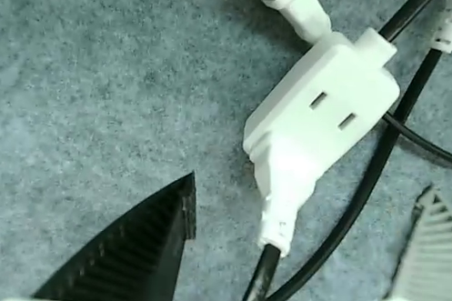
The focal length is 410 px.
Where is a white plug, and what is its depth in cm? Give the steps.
Position in the image: (338, 90)
Edges: (261, 194), (376, 32)
Size in pixels = √((376 - 261)² + (194 - 32)²) = 199 px
True size ≈ 6.0 cm
Distance = focal length × true size / size in pixels = 410 × 6.0 / 199 = 12.4 cm
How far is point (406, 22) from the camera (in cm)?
12.5
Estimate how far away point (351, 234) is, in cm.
16.6
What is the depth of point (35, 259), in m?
0.156
